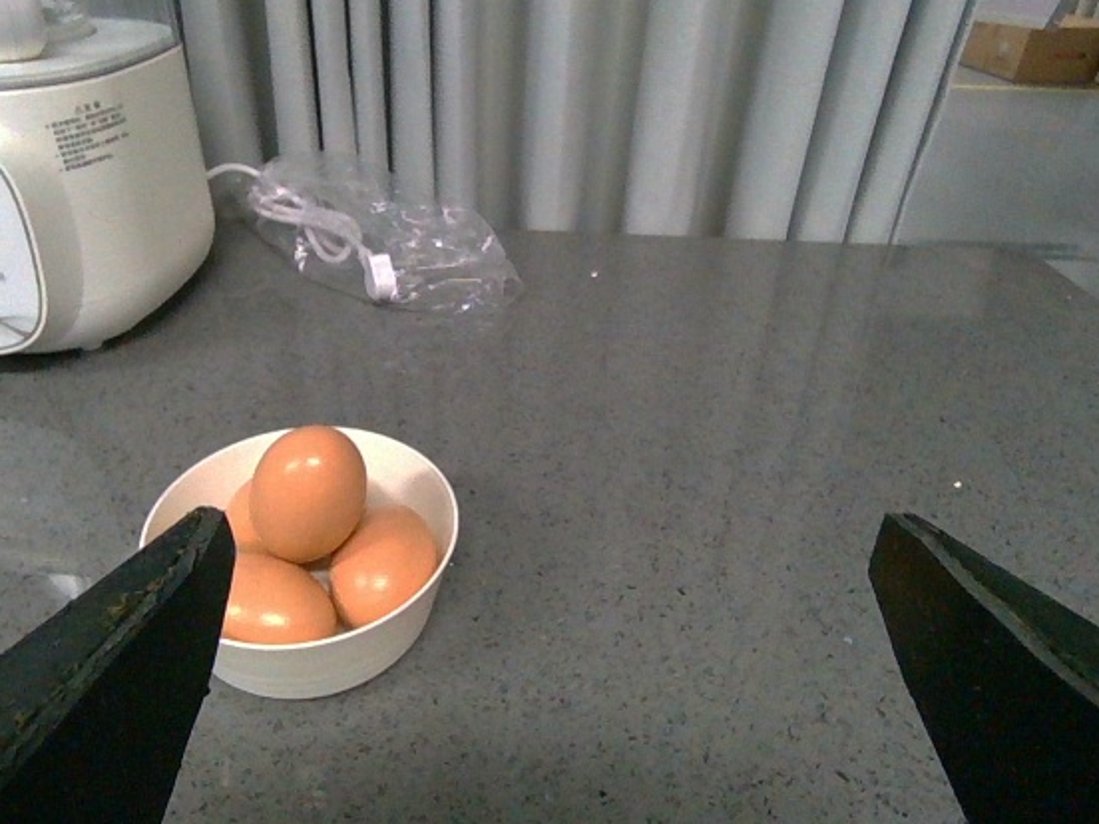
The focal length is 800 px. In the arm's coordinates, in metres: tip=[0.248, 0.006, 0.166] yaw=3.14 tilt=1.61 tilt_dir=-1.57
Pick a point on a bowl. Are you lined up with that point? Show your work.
Bowl: at (371, 655)
Going straight down, the gripper lands: below the image
Gap right in the image ≈ -0.046 m
Gap up in the image ≈ 0.115 m
Image right, in the arm's axes = (cos(yaw), sin(yaw)) = (cos(3.14), sin(3.14)) = (-1.000, 0.002)
Image up, in the arm's axes = (-sin(yaw), cos(yaw)) = (-0.002, -1.000)
Move = gap right * image right + gap up * image up = -0.046 * (-1.000, 0.002) + 0.115 * (-0.002, -1.000) = (0.046, -0.115) m
Goal = tip + move = (0.248, 0.006) + (0.046, -0.115) = (0.294, -0.109) m
Length of the move = sqrt(0.046^2 + (-0.115)^2) = 0.124 m
Lined up (within 0.02 m)? 0.124 >= 0.02, so no
